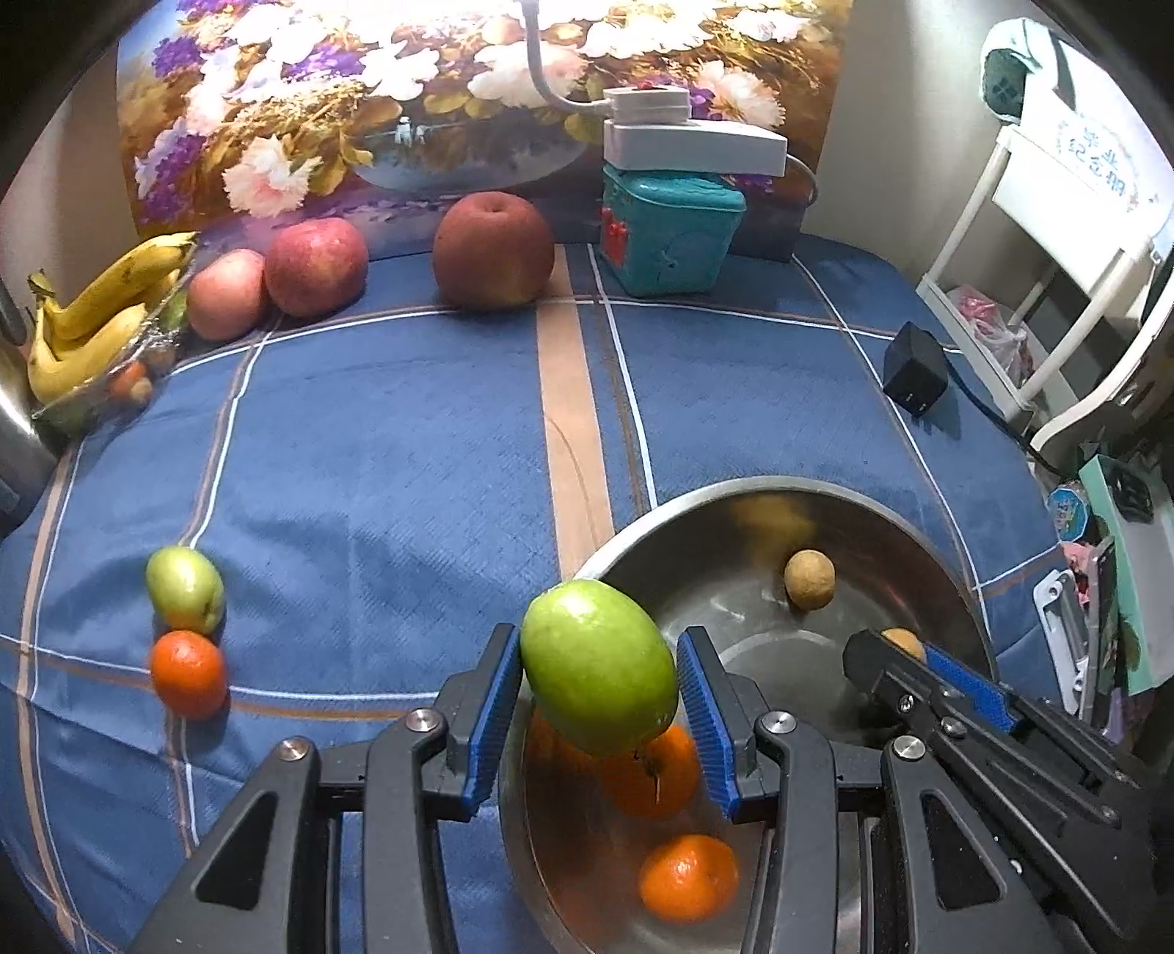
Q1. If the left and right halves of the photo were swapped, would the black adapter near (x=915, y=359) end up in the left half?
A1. Yes.

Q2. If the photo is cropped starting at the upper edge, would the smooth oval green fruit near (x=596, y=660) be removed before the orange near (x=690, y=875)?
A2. Yes.

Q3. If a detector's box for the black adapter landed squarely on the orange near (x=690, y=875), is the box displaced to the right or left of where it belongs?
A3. Left.

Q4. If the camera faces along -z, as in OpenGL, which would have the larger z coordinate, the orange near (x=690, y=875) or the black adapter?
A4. The orange.

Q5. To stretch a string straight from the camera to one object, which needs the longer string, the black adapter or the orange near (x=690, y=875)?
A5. The black adapter.

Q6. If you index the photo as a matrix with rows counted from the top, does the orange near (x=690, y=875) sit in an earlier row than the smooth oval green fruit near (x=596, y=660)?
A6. No.

